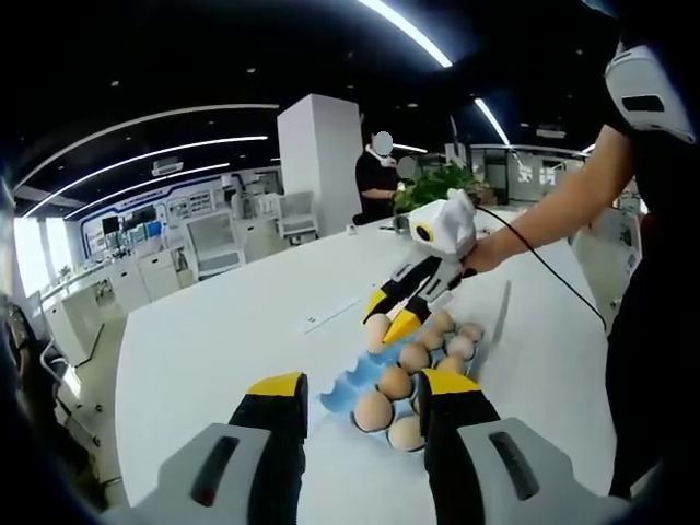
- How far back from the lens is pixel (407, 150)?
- 481.6 cm
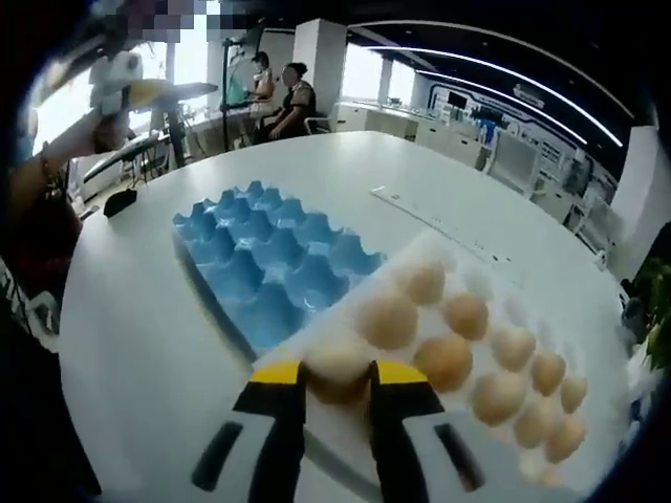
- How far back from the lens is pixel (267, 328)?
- 14.7 cm
